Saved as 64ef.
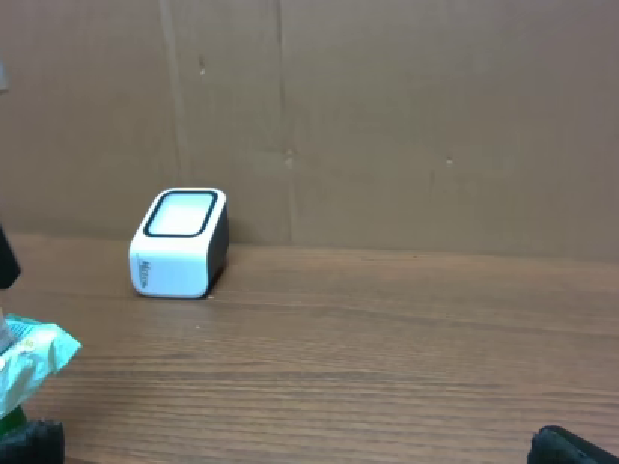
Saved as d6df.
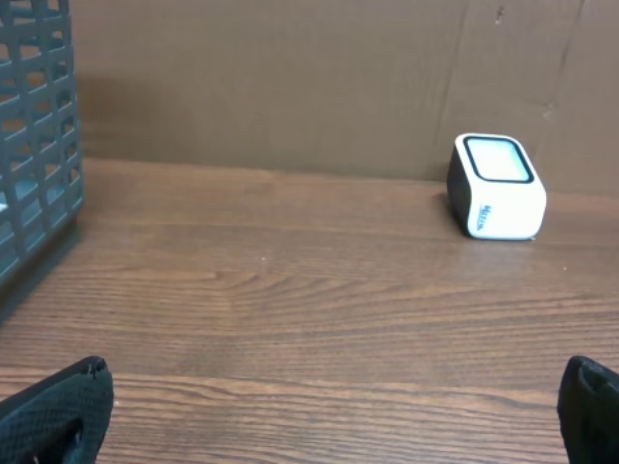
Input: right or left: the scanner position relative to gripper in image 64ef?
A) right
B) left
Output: B) left
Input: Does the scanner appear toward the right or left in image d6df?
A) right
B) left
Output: A) right
